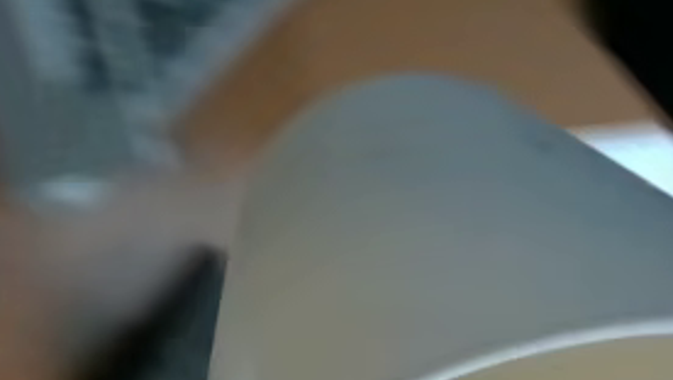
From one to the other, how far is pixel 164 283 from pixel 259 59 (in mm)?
359

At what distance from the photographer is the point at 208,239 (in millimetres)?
748

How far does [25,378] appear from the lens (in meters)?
0.464

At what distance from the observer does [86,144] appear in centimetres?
40.0

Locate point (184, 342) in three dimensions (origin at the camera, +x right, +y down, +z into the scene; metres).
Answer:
(-0.115, 0.114, 0.589)

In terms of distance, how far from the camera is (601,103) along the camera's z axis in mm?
914

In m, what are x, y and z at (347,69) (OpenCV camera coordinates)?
(0.009, -0.143, 0.948)

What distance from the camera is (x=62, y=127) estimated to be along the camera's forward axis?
15.61 inches

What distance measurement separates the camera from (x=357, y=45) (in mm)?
934

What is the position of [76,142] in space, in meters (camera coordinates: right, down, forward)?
(-0.136, -0.025, 0.400)

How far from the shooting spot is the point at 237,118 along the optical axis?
838 mm

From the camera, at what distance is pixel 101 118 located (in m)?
0.396

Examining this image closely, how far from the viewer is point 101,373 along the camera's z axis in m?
0.544
